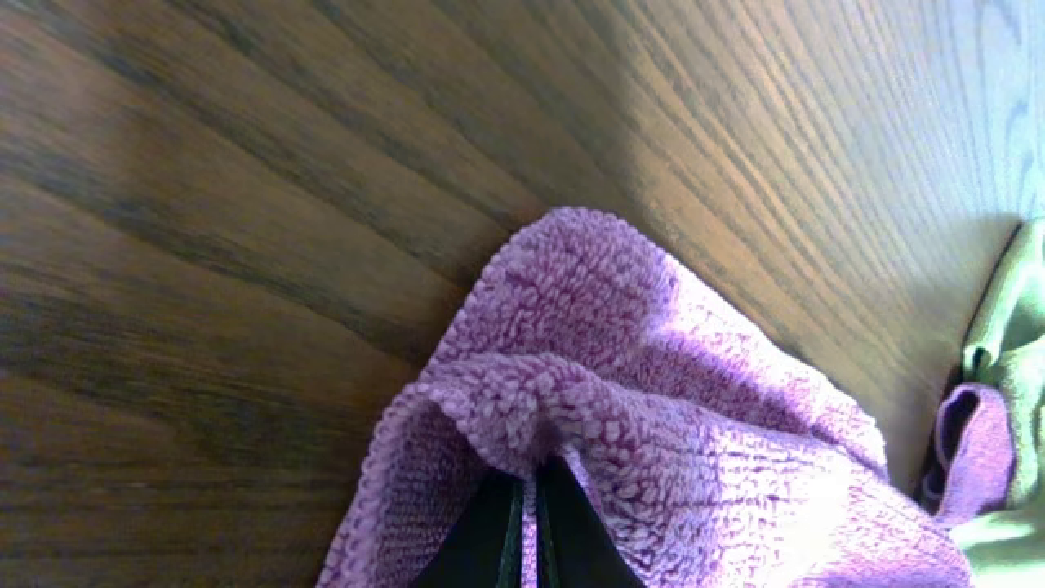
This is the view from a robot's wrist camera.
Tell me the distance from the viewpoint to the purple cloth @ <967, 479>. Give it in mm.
About 356 millimeters from the camera.
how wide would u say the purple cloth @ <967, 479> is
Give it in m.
Best guess: 0.056 meters.
